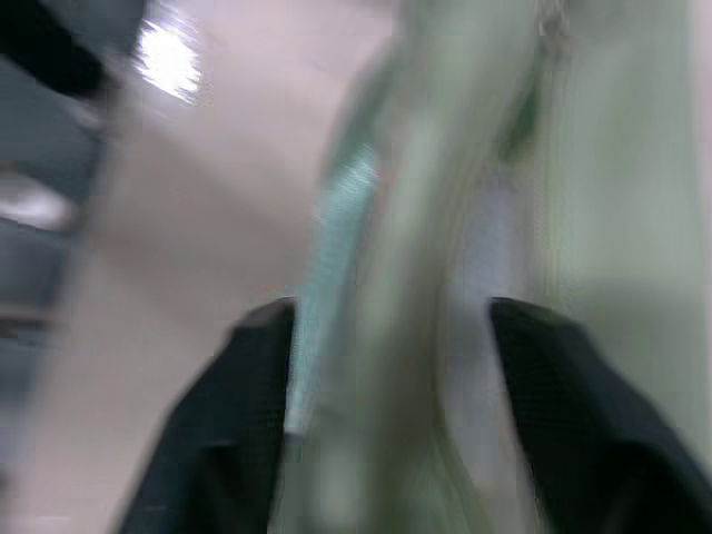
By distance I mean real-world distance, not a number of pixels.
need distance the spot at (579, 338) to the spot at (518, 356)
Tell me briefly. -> They're about 12 millimeters apart.
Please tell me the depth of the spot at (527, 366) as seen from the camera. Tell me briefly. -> The camera is 81 millimeters from the spot at (527, 366).
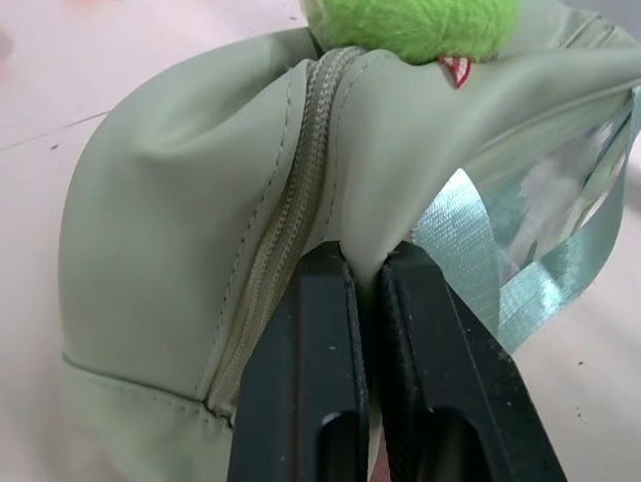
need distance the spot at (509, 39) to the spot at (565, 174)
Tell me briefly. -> They're about 59 millimeters apart.
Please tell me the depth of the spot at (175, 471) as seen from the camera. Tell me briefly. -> The camera is 123 millimeters from the spot at (175, 471).
